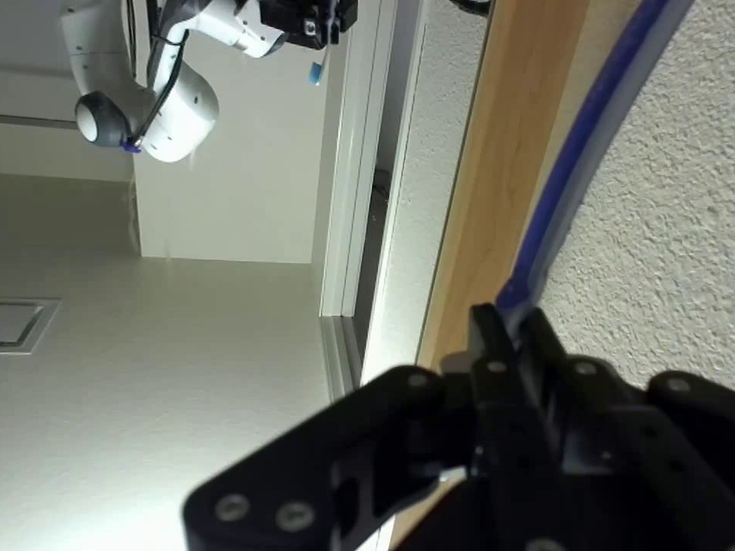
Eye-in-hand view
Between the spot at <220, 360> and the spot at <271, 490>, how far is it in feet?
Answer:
7.7 feet
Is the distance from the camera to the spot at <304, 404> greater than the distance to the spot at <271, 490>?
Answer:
yes
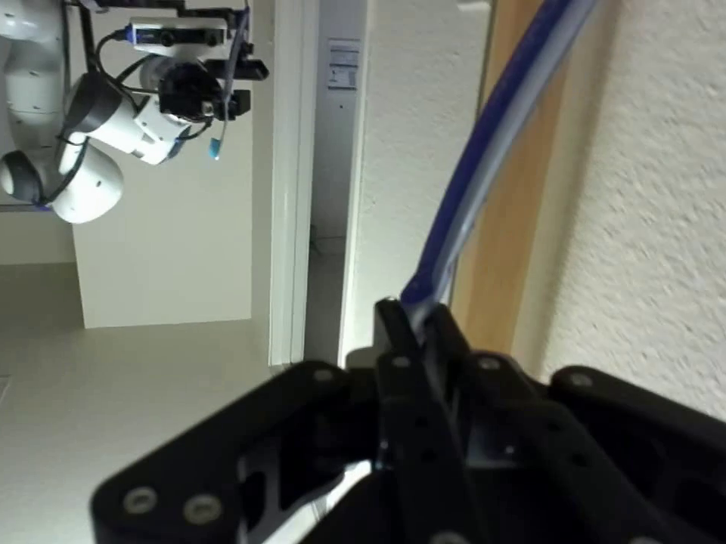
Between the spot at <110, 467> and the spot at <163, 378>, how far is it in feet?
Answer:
1.8 feet
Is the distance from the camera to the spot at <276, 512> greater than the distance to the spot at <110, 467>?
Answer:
no
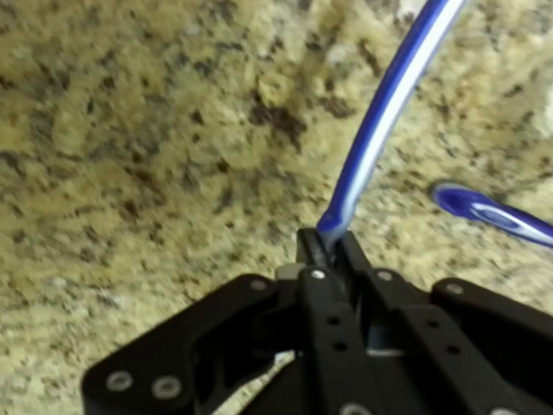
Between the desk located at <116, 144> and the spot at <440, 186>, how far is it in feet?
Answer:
0.6 feet
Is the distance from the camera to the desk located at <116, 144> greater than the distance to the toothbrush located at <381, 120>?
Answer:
yes
